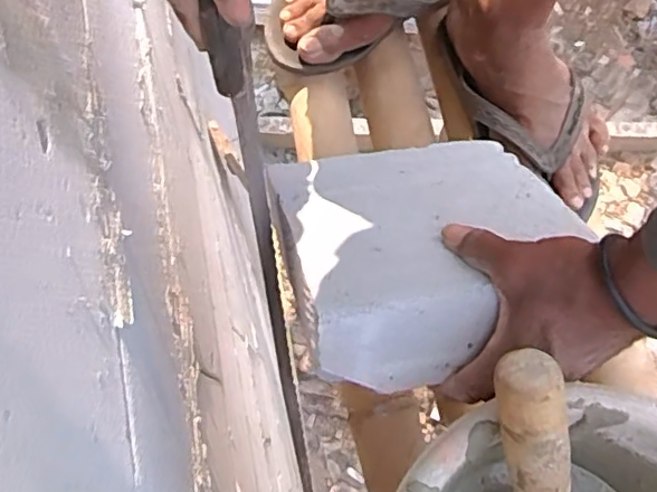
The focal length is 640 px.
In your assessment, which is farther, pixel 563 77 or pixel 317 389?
pixel 317 389

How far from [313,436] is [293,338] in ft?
1.393

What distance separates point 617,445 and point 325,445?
2.456 meters

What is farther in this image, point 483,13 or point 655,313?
point 483,13

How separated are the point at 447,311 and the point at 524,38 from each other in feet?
0.977

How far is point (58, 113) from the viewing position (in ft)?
1.196

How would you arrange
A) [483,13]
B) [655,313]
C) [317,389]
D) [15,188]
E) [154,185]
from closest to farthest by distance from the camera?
[15,188], [655,313], [483,13], [154,185], [317,389]

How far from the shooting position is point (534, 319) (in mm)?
352

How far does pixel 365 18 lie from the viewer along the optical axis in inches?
23.05

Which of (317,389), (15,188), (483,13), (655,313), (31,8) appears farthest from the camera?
(317,389)

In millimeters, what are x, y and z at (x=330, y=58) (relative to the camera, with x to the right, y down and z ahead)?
(2, -175, 600)

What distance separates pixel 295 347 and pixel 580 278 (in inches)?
98.39

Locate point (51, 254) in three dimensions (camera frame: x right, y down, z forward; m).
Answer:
(-0.135, 0.004, 0.314)

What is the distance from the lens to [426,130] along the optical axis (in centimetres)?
60.3

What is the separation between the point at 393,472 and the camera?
525 millimetres

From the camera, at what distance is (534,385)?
0.312 meters

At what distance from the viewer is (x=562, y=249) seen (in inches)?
13.51

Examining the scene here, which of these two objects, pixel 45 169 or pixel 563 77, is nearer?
pixel 45 169

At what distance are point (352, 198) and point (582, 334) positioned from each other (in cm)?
19.3

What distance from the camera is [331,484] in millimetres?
2684

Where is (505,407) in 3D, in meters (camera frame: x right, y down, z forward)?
(0.090, 0.082, 0.327)

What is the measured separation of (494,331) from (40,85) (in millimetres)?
288

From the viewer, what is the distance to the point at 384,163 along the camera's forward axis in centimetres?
50.9
